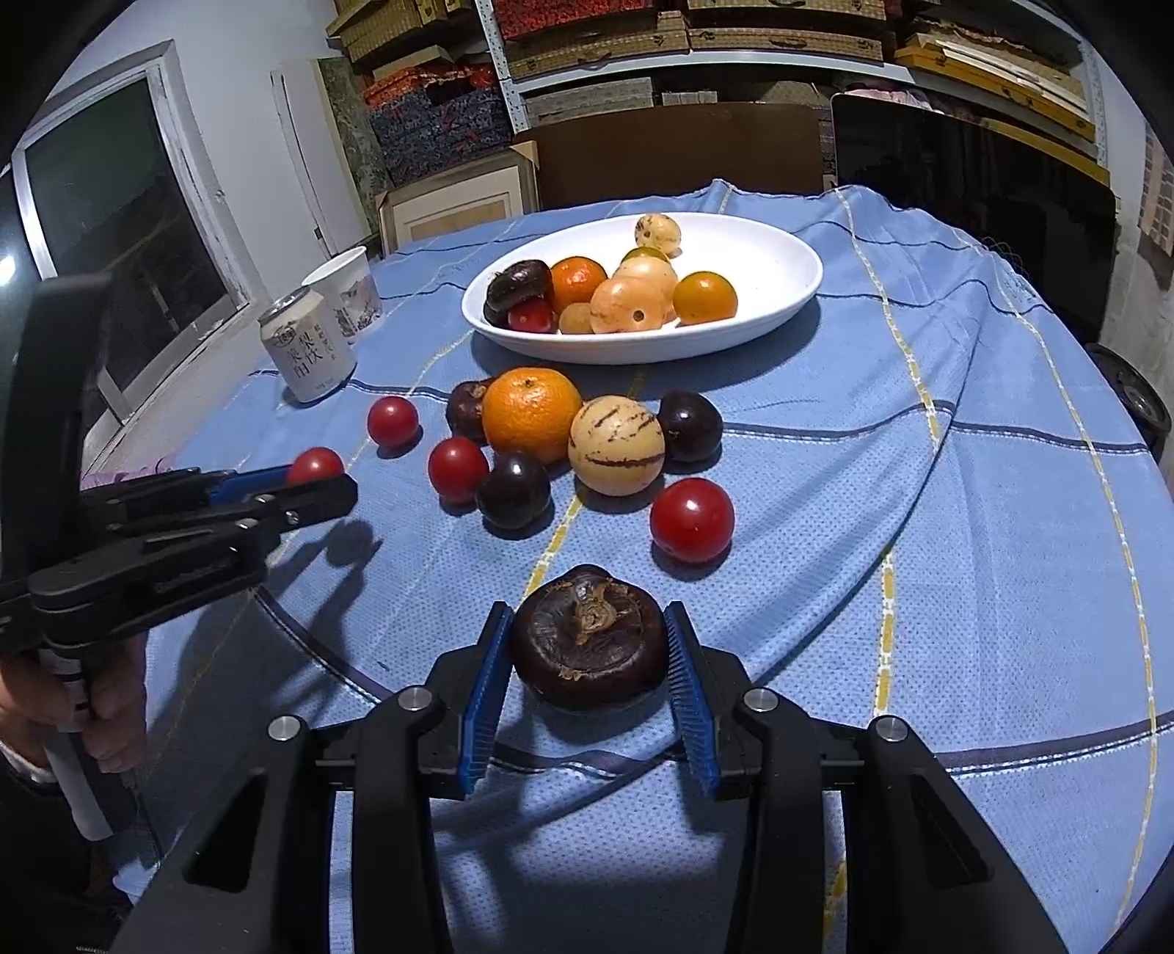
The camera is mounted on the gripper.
Q1. What's the depth to the orange fruit located at (577, 276)? (in centimeters) Digits only.
A1. 26.4

Q2. Ignore everything else; how wide is the dark brown wrinkled fruit located at (588, 643)? (in centimeters) Digits only.
A2. 3.9

Q3. What's the distance to the white oval bowl from the camera position? (in centimeters) Digits only.
A3. 28.8

Q4. I need the actual distance from the dark brown wrinkled fruit located at (588, 643) to the orange fruit located at (577, 276), not the on-screen one. (in centimeters) Digits only.
A4. 23.8

Q5. Depth to the dark brown wrinkled fruit located at (588, 643), please. (in centimeters) Digits only.
A5. 10.5

